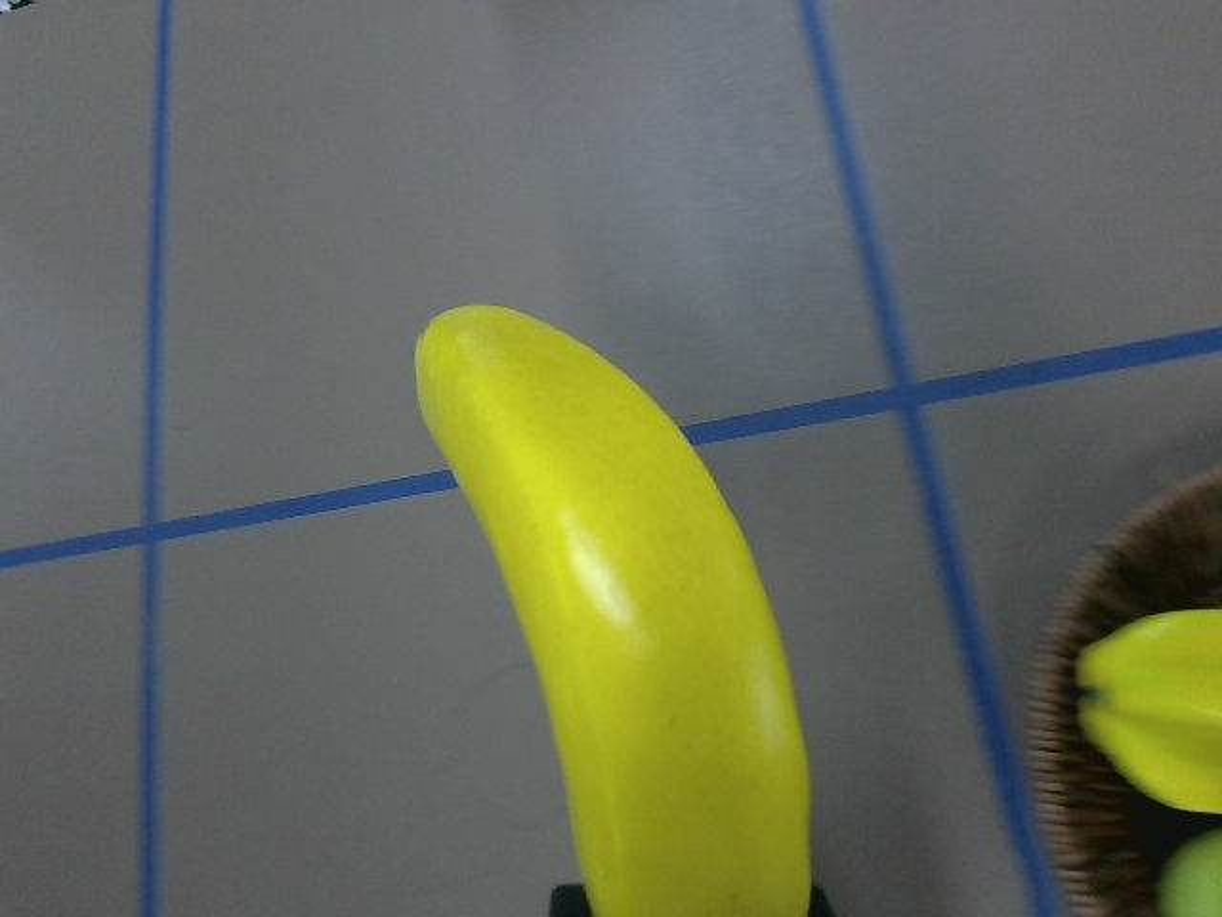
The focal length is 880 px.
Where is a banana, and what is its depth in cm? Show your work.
Position in the image: (608, 524)
Opposite edges: (529, 646), (754, 568)
Apparent size = sqrt((754 - 529)**2 + (646 - 568)**2) = 238 px
True size ~ 3.9 cm
Distance = focal length * true size / apparent size = 880 * 3.9 / 238 = 14.4 cm
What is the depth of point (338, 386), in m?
0.45
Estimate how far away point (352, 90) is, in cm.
50.3
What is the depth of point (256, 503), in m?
0.45
